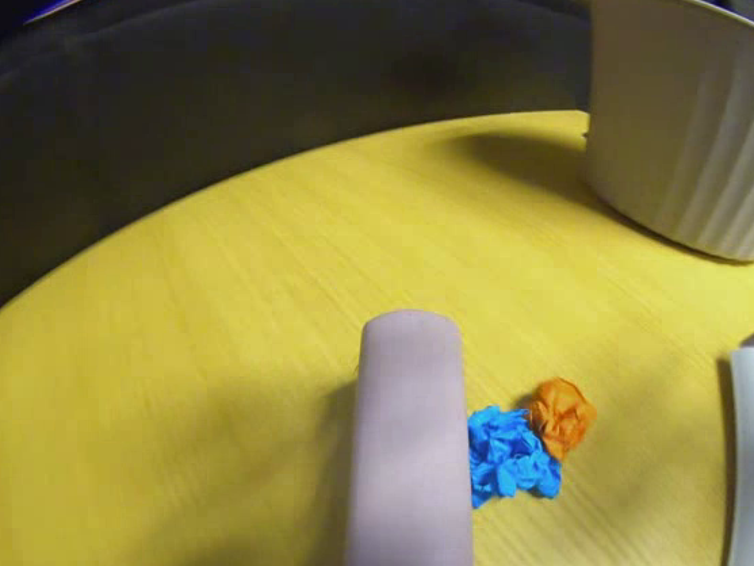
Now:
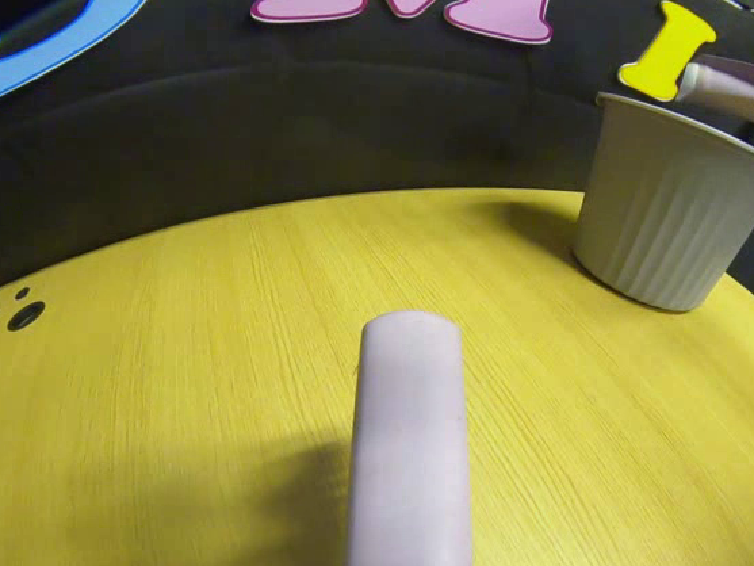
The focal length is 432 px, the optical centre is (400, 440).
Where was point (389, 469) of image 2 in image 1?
moved
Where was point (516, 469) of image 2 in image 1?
out of view
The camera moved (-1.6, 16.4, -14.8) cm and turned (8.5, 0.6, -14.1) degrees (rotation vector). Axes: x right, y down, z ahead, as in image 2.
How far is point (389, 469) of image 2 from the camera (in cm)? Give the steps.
Same point in image 1: it moved, so can't triangulate
Estimated depth ~ 12.2 cm
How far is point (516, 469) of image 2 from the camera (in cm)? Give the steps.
Same point in image 1: out of view, so can't triangulate
Estimated depth ~ 25.8 cm
